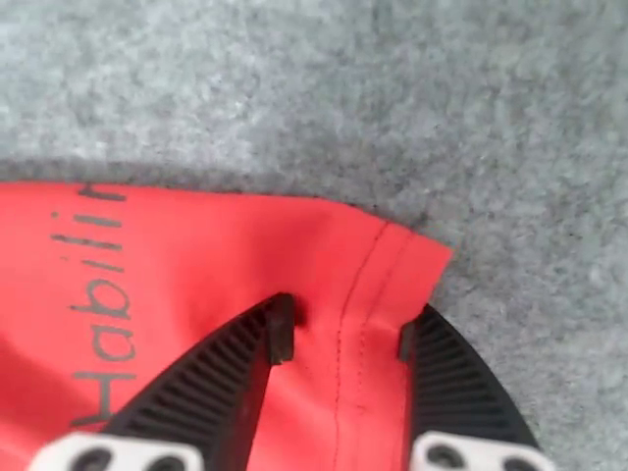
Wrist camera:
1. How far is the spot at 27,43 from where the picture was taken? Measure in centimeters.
Roughly 9.8 centimeters.
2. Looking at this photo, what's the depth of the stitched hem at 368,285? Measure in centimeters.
11.1 centimeters.
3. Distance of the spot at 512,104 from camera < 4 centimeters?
Nope.
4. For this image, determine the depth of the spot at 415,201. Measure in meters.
Its depth is about 0.110 meters.
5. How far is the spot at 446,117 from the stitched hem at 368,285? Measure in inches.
That's roughly 1.7 inches.
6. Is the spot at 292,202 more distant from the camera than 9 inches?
Nope.
